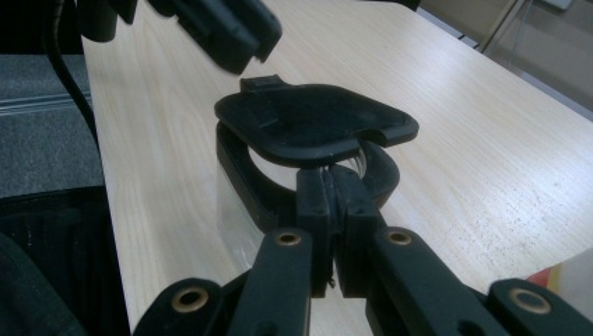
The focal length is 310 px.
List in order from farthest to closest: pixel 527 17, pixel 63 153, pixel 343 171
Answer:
pixel 527 17 → pixel 63 153 → pixel 343 171

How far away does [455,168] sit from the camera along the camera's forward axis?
0.292 m

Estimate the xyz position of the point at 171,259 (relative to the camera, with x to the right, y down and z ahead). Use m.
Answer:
(-0.074, 0.055, 0.180)

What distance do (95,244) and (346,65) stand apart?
0.341 metres

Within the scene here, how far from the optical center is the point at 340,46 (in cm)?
42.8

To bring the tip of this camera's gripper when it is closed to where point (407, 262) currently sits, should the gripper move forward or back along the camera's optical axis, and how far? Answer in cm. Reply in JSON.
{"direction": "back", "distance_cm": 5.2}

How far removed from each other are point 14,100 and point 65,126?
0.235 meters

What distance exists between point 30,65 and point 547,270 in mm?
1693

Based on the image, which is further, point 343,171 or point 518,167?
point 518,167

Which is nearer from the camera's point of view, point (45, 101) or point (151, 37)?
point (151, 37)

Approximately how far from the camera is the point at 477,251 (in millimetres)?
229

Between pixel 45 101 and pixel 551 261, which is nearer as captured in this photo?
pixel 551 261

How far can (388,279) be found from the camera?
0.060 m

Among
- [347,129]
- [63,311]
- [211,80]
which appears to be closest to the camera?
[347,129]

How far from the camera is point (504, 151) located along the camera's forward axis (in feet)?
1.083

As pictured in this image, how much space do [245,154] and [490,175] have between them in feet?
0.893

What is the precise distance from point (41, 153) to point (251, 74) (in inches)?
39.05

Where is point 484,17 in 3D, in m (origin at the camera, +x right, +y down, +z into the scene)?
(0.833, -0.664, 1.332)

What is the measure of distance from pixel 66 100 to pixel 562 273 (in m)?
1.446

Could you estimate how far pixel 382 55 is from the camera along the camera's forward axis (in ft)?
1.438

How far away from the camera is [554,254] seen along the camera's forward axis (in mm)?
242

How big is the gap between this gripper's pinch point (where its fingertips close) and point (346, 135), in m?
0.024

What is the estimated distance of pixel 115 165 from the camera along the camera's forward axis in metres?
0.219

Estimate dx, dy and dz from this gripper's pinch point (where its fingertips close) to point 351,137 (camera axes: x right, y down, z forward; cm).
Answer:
(1.3, -1.8, 0.6)

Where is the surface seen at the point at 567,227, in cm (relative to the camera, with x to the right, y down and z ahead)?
(23.9, 5.3, 26.7)

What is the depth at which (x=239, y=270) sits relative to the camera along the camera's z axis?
183mm

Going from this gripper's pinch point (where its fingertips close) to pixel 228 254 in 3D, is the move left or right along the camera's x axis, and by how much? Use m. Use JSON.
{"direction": "left", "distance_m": 0.051}
